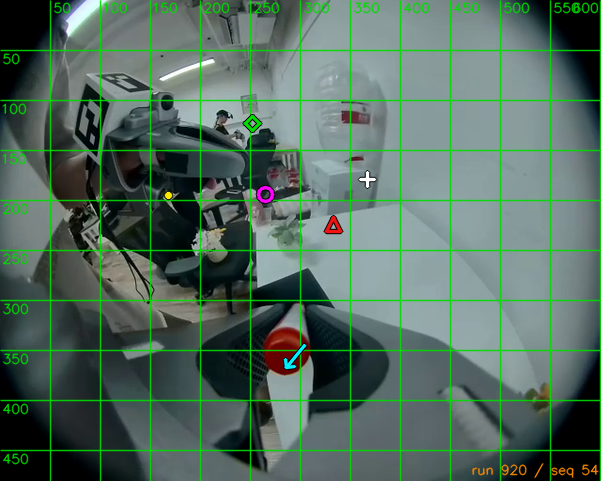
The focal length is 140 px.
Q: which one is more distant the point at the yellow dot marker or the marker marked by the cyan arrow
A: the point at the yellow dot marker
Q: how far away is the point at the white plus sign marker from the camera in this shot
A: 68.6 centimeters
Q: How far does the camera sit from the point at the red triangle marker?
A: 47.2 centimeters
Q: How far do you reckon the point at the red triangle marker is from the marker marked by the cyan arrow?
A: 44.9 centimeters
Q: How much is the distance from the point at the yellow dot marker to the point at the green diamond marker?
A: 345.9 centimeters
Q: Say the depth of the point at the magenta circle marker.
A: 158.4 centimeters
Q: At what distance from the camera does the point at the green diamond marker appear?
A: 309.5 centimeters
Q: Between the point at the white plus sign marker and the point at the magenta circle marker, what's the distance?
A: 118.8 centimeters
